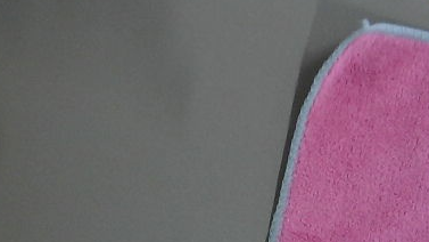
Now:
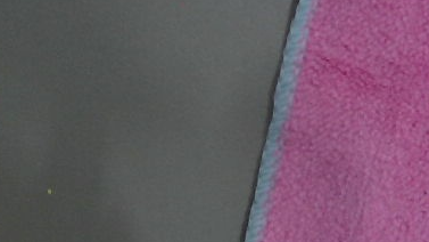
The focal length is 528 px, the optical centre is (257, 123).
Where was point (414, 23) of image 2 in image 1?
[342, 207]
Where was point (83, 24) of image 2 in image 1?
[160, 230]
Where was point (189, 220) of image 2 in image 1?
out of view
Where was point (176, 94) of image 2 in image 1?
out of view
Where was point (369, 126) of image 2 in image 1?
out of view
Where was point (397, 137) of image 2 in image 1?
out of view
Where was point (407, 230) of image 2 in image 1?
out of view
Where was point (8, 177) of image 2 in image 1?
out of view
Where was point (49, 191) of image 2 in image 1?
out of view
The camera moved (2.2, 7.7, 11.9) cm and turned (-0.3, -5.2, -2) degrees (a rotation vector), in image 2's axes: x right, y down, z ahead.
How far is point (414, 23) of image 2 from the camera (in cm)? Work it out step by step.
Match in image 1: (342, 207)
Lens distortion: small
Without the rotation = (342, 207) rotated by (0.3, 5.2, 2) degrees = (389, 210)
Shift in y = 210 - 23 = 187 px
Pixels from centre = 210 - 123 = 87 px
Depth = (focal length * move down - pixels from centre * move ahead) / shift = (528 * 7.7 - 87 * 11.9) / 187 = (4065.6 - 1035.3) / 187 = 3030.3 / 187 = 16.2 cm
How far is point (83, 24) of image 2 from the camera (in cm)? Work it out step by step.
Match in image 1: (160, 230)
Lens distortion: small
Without the rotation = (160, 230) rotated by (0.3, 5.2, 2) degrees = (205, 223)
Shift in y = 223 - 24 = 199 px
Pixels from centre = 223 - 123 = 100 px
Depth = (focal length * move down - pixels from centre * move ahead) / shift = (528 * 7.7 - 100 * 11.9) / 199 = (4065.6 - 1190) / 199 = 2875.6 / 199 = 14.5 cm
